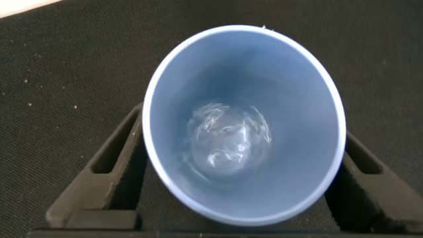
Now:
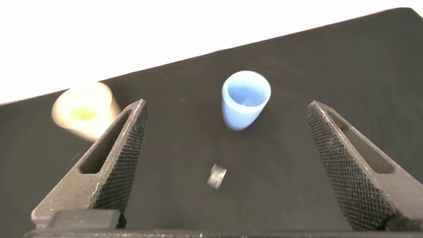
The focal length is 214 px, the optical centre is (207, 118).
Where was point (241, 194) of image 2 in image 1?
out of view
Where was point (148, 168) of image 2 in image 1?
out of view
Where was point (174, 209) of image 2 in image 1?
out of view
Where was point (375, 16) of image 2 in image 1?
out of view
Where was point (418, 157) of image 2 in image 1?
out of view
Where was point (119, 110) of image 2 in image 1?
out of view
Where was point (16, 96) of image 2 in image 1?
out of view
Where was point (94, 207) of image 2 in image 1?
on the gripper
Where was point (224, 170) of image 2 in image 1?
out of view
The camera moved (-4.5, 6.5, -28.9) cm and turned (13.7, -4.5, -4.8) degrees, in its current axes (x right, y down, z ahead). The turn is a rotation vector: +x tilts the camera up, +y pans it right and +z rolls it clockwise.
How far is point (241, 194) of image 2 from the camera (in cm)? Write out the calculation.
Same point in image 1: out of view, so can't triangulate
Depth by eye ≈ 37.4 cm
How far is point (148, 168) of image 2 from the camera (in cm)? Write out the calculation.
Same point in image 1: out of view, so can't triangulate
Depth by eye ≈ 40.0 cm
